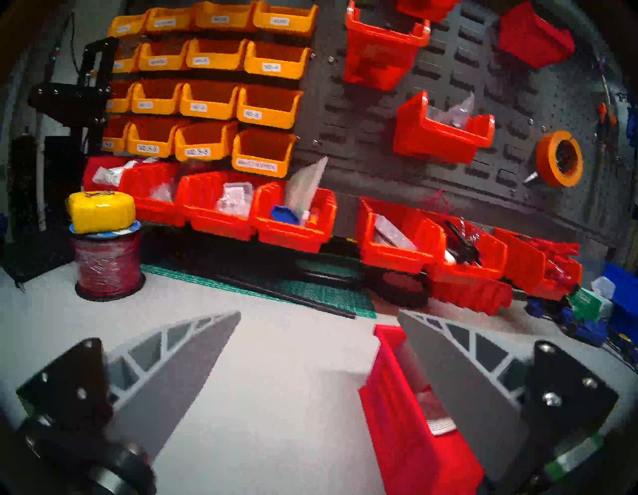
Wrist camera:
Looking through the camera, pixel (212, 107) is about 35.9cm away.
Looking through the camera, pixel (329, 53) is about 39.4cm away.
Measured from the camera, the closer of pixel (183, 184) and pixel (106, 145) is pixel (183, 184).
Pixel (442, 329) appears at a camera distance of 8.1cm.
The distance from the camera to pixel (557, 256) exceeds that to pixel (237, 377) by 11.4cm.
